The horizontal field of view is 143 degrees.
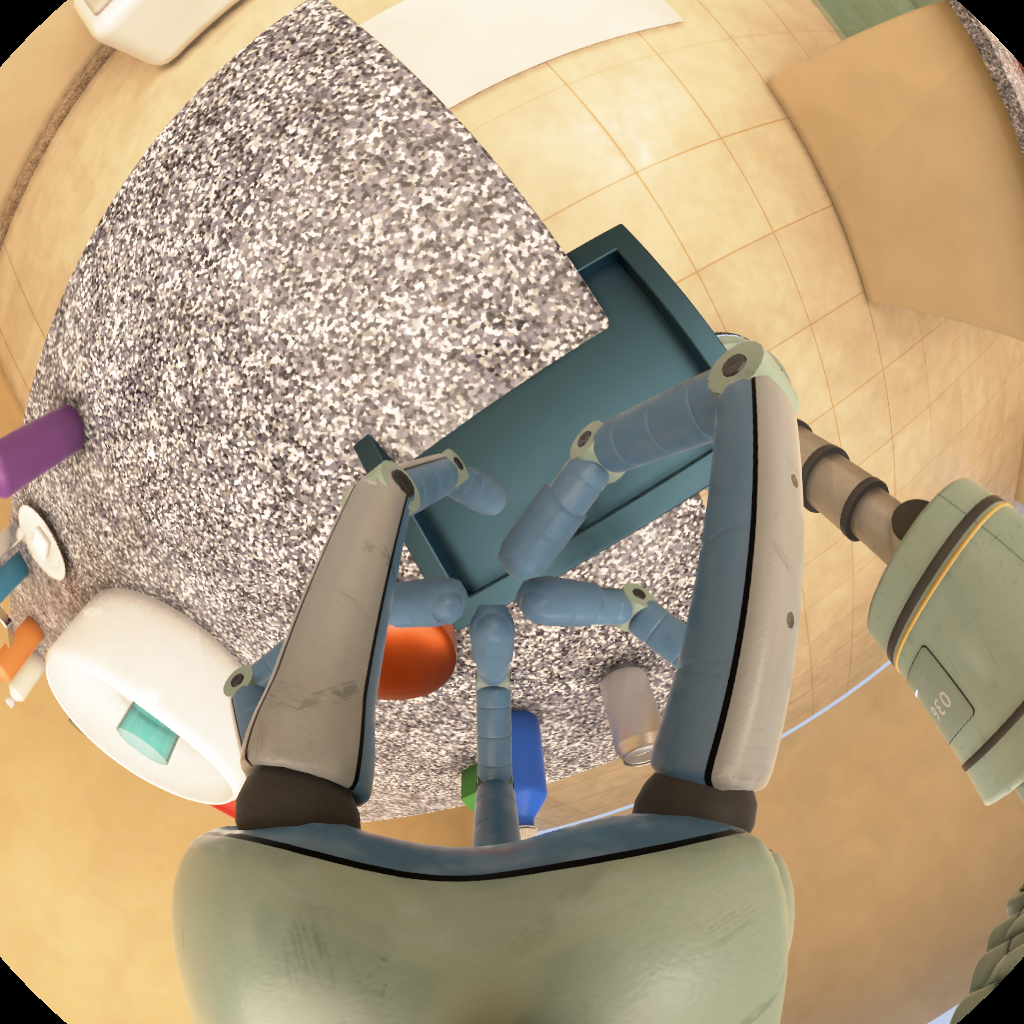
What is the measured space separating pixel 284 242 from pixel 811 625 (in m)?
2.563

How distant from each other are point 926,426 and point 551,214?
1990mm

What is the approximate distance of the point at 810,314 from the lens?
1035 mm

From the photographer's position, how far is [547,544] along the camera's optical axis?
108 millimetres

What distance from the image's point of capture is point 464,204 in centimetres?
23.1

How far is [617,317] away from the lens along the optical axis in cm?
27.8

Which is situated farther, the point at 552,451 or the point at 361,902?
the point at 552,451

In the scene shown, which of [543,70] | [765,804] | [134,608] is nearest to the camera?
[134,608]

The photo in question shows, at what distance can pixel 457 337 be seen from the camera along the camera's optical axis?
28.0cm

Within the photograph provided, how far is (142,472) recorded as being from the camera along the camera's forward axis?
30.9 cm

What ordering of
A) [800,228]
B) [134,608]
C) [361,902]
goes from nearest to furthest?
[361,902] < [134,608] < [800,228]

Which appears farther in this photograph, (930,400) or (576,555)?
(930,400)

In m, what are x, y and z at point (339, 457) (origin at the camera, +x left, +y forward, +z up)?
(0.145, 0.320, 0.046)

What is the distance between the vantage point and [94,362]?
9.62 inches

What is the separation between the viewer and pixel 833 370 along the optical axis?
1130 millimetres

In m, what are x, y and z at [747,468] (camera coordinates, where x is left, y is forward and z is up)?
(-0.033, 0.051, 0.006)

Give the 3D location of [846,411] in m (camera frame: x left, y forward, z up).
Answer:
(-1.327, 1.208, 0.399)

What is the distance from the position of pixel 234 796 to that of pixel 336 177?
2.486 feet

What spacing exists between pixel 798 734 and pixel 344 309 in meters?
3.862

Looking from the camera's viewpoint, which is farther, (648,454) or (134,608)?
(134,608)

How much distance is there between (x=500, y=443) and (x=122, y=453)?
413 mm

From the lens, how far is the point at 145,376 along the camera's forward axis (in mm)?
264

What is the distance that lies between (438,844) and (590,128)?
356.7 centimetres
